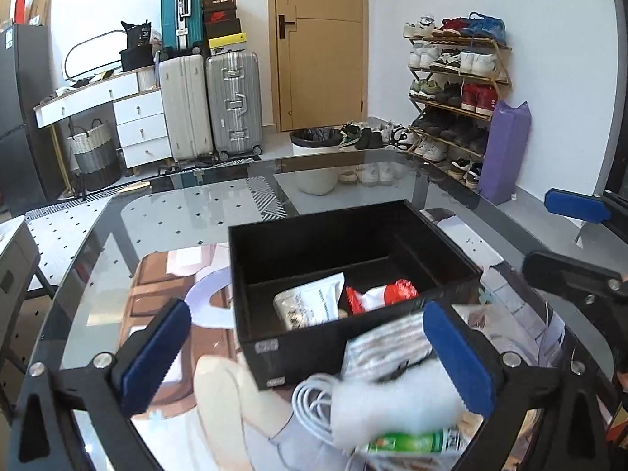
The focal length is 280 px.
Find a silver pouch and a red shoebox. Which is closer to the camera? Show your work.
Silver pouch: pixel (310, 303), depth ≈ 23.3 cm
Red shoebox: pixel (220, 16), depth ≈ 145.5 cm
Comparison: 23.3 < 145.5
Closer to the camera: silver pouch
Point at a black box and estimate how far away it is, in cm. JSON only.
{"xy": [441, 256], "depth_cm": 22.0}
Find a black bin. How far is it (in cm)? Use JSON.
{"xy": [264, 346], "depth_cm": 14.6}
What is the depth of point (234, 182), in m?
0.51
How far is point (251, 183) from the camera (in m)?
0.51
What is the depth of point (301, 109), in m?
2.38
